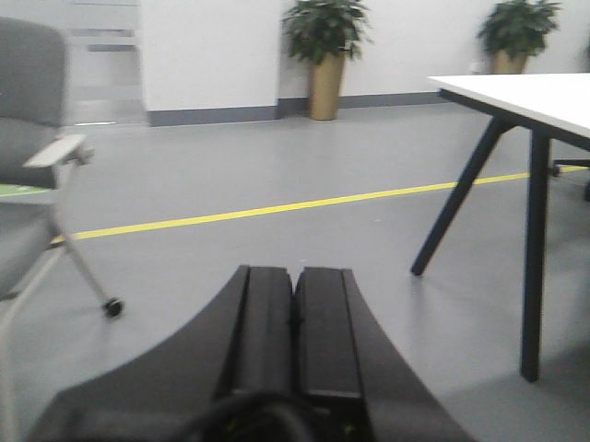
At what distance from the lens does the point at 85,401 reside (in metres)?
0.066

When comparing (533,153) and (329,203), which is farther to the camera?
(329,203)

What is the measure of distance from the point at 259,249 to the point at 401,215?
0.786 m

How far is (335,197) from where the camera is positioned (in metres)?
2.399

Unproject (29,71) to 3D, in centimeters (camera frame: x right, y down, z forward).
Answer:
(-64.3, -32.1, 114.4)

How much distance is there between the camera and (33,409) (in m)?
1.121

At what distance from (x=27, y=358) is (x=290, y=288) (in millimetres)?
1419

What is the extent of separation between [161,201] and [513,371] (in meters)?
1.621

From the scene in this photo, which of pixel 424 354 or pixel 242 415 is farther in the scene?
pixel 424 354

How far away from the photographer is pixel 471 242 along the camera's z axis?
2049 millimetres

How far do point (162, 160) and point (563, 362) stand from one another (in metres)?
2.197

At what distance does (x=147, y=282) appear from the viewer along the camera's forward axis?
1616 millimetres

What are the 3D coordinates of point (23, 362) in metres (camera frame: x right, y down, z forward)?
(-0.722, 0.446, 1.254)

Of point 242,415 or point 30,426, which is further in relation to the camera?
point 30,426

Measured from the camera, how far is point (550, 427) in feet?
3.872

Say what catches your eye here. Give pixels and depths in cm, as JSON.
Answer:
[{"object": "grey office chair", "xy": [32, 138], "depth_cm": 113.2}]

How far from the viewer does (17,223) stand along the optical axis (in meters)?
1.113

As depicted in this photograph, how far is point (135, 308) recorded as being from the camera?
58.48 inches
